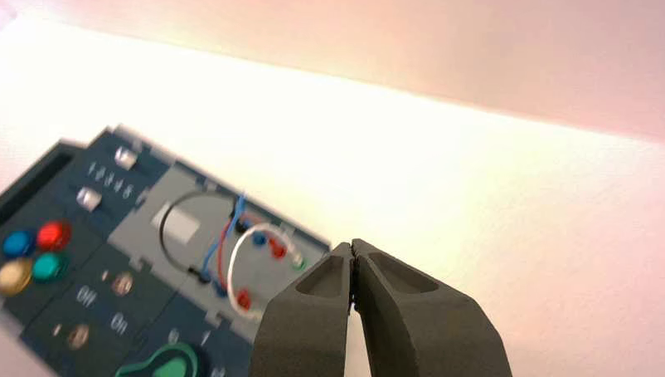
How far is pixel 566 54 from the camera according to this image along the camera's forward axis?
403 millimetres

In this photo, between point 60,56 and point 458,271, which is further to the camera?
point 60,56

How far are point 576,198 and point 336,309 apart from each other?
0.467 metres

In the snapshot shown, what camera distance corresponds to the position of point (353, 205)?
44.7 cm

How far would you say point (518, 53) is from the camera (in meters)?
0.421

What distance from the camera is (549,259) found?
1.319ft

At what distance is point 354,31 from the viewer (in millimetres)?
466

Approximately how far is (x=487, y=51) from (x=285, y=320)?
1.489ft

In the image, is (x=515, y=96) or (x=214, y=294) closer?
(x=214, y=294)

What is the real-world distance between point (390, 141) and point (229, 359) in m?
0.333

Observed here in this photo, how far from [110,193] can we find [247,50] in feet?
1.003

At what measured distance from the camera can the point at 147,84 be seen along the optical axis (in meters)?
0.569

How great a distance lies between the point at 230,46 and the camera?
0.557 m

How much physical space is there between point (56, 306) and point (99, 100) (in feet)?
1.203

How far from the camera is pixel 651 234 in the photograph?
0.411 m

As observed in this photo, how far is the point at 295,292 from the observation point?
3.43 inches

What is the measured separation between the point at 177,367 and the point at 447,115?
44.5cm

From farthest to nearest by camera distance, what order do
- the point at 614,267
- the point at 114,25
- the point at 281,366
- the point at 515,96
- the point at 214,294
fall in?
the point at 114,25, the point at 515,96, the point at 614,267, the point at 214,294, the point at 281,366

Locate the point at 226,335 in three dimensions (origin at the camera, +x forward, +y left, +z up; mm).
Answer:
(299, 91, -126)

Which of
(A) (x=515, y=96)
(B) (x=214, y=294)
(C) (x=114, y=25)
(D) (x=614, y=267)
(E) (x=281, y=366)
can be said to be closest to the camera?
(E) (x=281, y=366)

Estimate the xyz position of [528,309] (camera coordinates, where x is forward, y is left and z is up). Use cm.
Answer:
(37.8, -21.1, -13.0)

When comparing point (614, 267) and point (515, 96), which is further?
point (515, 96)

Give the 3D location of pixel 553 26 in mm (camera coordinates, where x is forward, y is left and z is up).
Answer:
(383, -239, 175)
